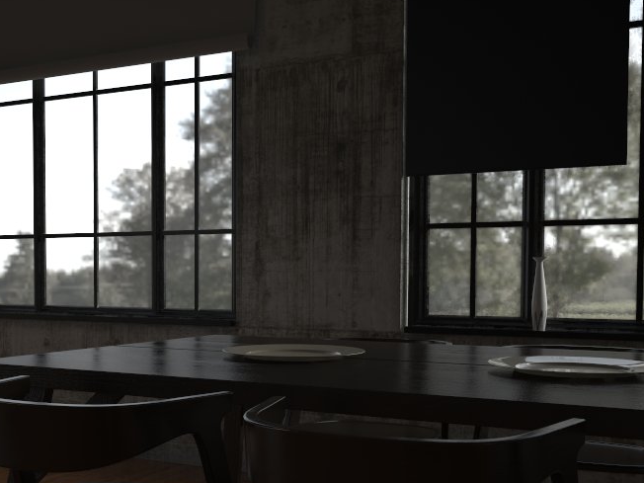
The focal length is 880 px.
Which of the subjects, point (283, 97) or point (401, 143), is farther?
point (283, 97)

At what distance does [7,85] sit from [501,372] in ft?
17.4

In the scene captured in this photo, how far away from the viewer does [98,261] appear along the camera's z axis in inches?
250

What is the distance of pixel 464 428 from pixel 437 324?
624 mm

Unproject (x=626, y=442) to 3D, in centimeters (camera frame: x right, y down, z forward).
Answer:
(161, 106, 468)

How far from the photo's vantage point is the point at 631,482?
467cm

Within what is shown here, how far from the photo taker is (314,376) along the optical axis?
2578 mm

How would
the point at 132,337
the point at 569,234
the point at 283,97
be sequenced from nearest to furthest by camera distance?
the point at 569,234
the point at 283,97
the point at 132,337

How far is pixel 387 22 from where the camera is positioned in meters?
5.35

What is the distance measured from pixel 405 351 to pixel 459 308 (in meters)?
1.77

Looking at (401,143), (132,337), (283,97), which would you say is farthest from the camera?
(132,337)

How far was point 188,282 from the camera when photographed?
602 centimetres

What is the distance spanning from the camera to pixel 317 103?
5529mm

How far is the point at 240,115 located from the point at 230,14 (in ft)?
2.12

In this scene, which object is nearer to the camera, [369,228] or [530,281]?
[530,281]

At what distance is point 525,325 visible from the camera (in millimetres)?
5001

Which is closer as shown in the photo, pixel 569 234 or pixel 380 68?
pixel 569 234

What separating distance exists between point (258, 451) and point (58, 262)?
16.6 ft

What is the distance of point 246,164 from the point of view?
18.8 feet

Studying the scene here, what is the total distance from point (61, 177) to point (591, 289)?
3.87 m

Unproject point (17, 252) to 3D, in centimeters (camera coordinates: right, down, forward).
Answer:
(-238, 8, 670)

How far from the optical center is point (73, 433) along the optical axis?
6.67 feet

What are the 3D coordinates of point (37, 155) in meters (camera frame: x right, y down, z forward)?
(-2.17, -0.66, 6.60)
